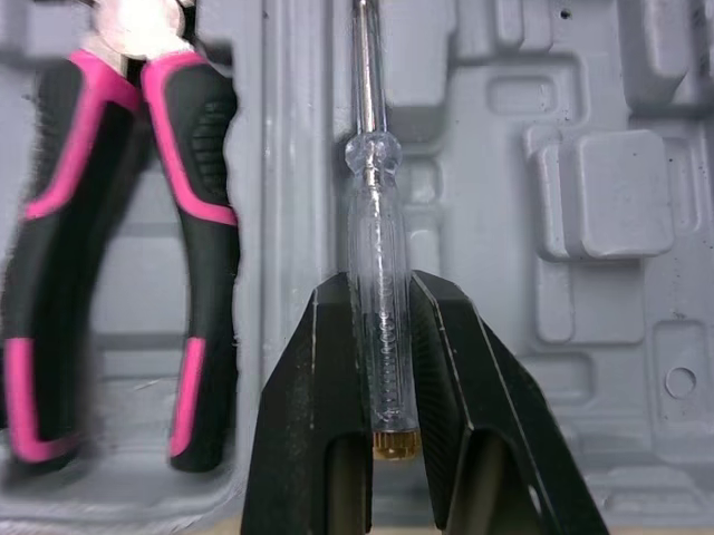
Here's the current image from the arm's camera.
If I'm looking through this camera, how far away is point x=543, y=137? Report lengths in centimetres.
11.3 cm.
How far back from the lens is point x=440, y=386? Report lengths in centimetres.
6.6 cm.
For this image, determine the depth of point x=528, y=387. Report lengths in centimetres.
6.2 cm.
